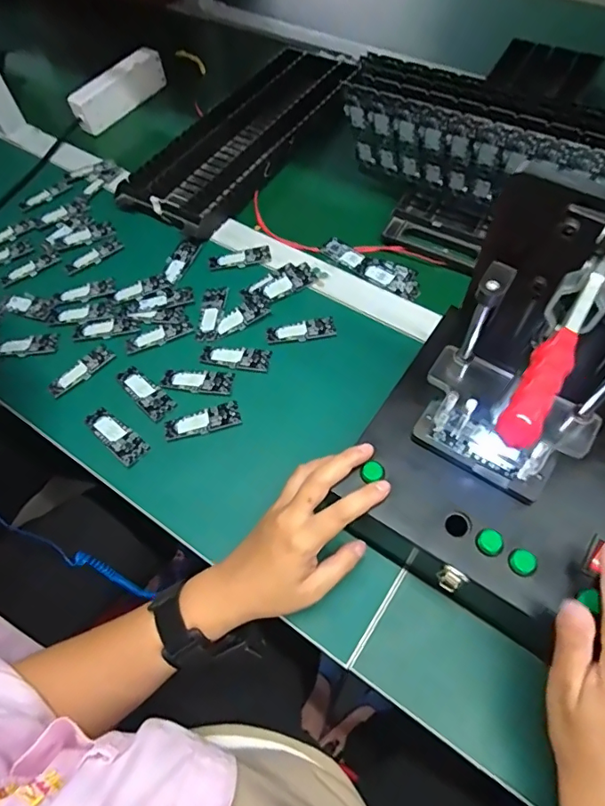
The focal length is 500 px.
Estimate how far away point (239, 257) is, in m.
0.59
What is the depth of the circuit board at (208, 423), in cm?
48.0
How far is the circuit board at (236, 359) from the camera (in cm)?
51.6
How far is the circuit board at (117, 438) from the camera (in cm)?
47.7
